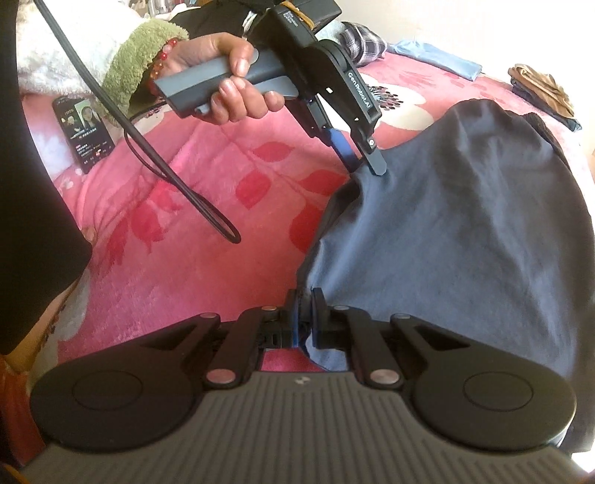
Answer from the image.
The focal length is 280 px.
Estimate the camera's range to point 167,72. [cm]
18.8 cm
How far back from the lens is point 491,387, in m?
0.046 m
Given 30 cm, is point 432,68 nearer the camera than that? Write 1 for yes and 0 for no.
0
